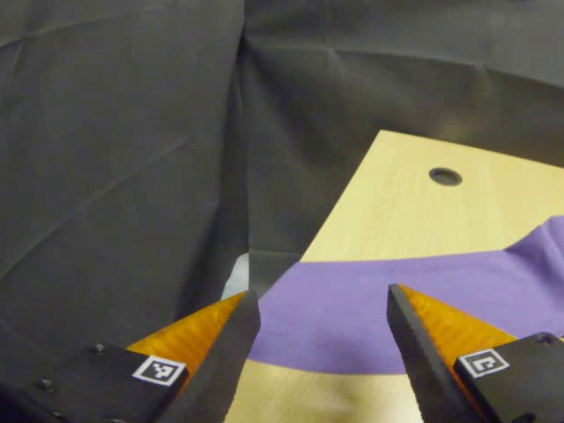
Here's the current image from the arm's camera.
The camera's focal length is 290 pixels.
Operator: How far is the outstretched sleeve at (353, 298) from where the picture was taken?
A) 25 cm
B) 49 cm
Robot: A
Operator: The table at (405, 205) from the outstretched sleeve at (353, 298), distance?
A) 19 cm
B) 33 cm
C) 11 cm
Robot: A
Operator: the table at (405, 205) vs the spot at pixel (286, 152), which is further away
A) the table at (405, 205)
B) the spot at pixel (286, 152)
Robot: B
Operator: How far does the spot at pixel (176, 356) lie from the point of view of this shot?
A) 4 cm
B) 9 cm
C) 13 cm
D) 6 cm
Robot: B
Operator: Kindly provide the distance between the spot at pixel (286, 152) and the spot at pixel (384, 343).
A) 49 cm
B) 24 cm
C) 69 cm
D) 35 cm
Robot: C
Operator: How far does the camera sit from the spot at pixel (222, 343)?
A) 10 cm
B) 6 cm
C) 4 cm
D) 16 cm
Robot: A
